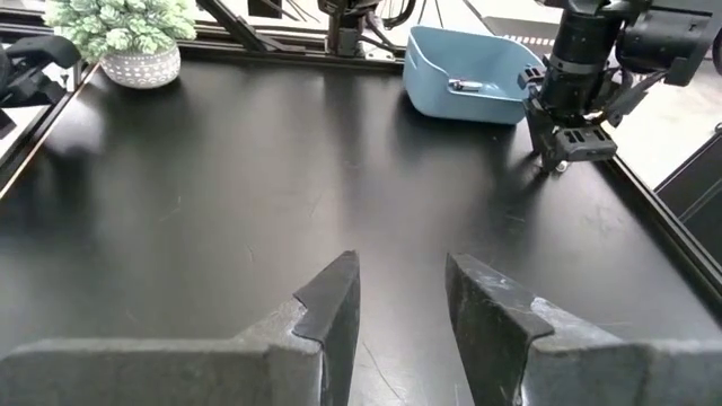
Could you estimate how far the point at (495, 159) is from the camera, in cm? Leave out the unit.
50.8
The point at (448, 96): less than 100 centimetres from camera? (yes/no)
Yes.
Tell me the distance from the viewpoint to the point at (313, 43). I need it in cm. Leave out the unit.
62.8
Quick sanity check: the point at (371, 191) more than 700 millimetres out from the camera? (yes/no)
No.
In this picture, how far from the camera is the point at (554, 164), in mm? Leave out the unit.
475
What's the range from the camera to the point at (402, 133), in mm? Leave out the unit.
519
